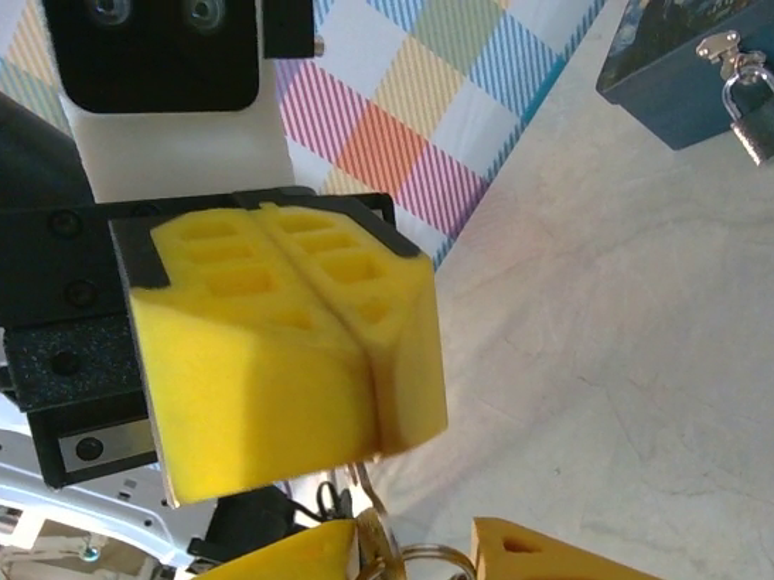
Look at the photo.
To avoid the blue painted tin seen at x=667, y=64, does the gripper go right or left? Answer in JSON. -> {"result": "left"}
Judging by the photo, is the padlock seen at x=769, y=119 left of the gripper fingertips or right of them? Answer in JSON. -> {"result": "right"}
